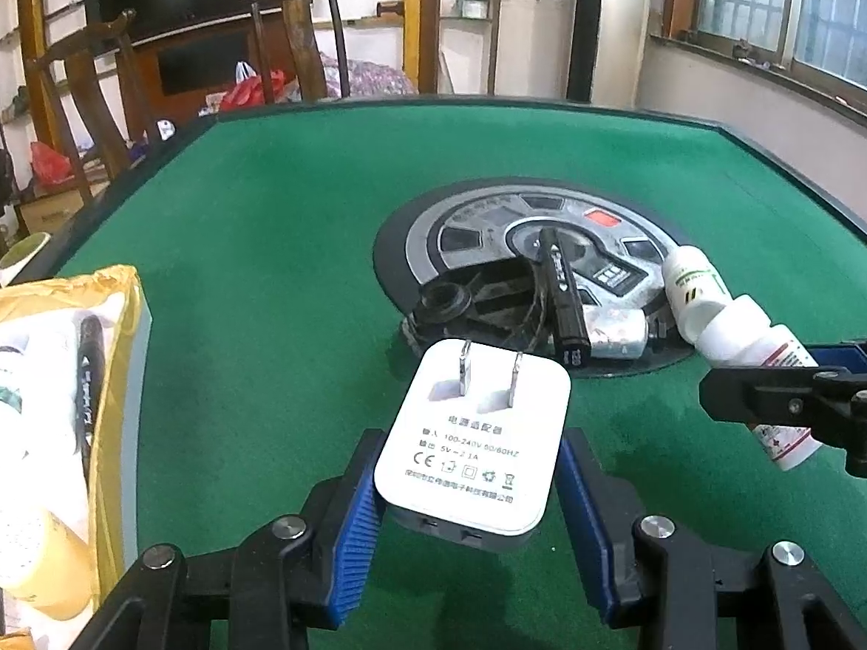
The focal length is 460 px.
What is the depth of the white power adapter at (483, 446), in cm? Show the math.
Physical size ≈ 3.9 cm
Edge pixels: (392, 426), (554, 462)
Size in the image = √((554 − 392)² + (462 − 426)²) = 166 px
Depth = focal length × physical size ÷ size in the image = 460 × 3.9 ÷ 166 = 10.8 cm
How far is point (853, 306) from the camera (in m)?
0.279
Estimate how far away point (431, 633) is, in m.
0.125
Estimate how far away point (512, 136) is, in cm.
48.5
